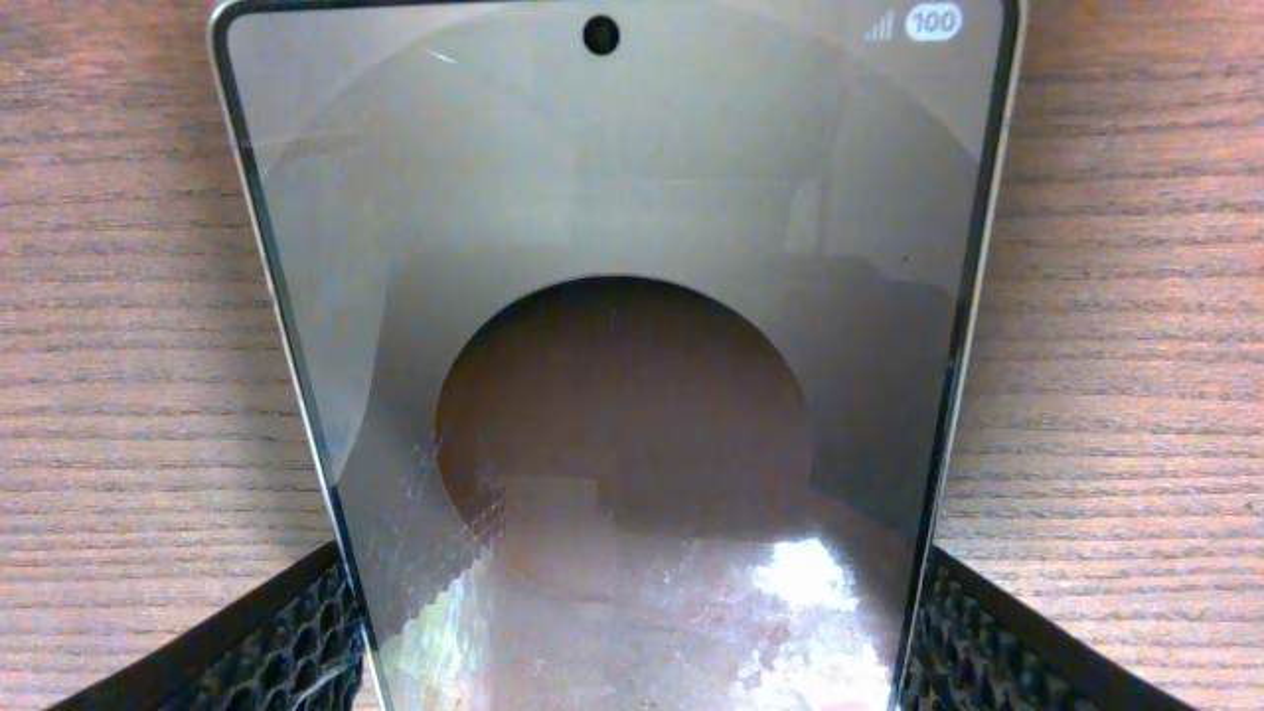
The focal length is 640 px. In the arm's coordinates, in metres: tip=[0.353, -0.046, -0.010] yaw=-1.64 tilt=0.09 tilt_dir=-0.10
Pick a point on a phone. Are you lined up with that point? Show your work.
Phone: at (621, 208)
Spot straight below the gripper: (630, 583)
Offset right in the picture ≈ -0.001 m
Offset up in the picture ≈ 0.055 m
Picture right, in the arm's axes = (cos(yaw), sin(yaw)) = (cos(-1.64), sin(-1.64)) = (-0.069, -0.998)
Picture up, in the arm's axes = (-sin(yaw), cos(yaw)) = (0.998, -0.069)
Move = offset right × picture right + offset up × picture up = -0.001 × (-0.069, -0.998) + 0.055 × (0.998, -0.069) = (0.055, -0.003) m
New position = tip + move = (0.353, -0.046) + (0.055, -0.003) = (0.408, -0.049) m
Distance to move = √(0.055² + (-0.003)²) = 0.055 m
Lined up (within 0.02 m)? 0.055 ≥ 0.02, so no
